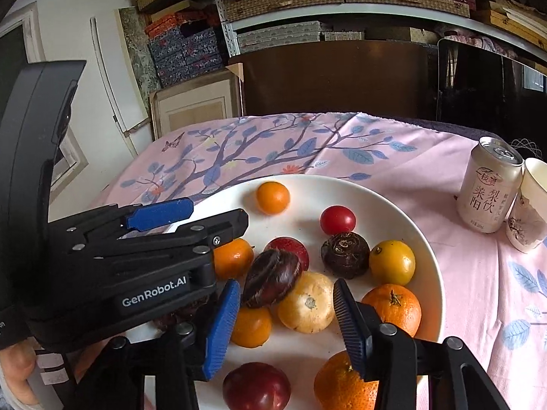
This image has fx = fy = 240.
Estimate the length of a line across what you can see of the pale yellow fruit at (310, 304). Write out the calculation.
Actual size ~ 4.2 cm
Edges: (292, 329), (330, 279)
Apparent size = sqrt((330 - 292)**2 + (329 - 279)**2) = 63 px
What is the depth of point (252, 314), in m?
0.143
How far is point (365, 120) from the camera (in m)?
0.390
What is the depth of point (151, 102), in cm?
111.3
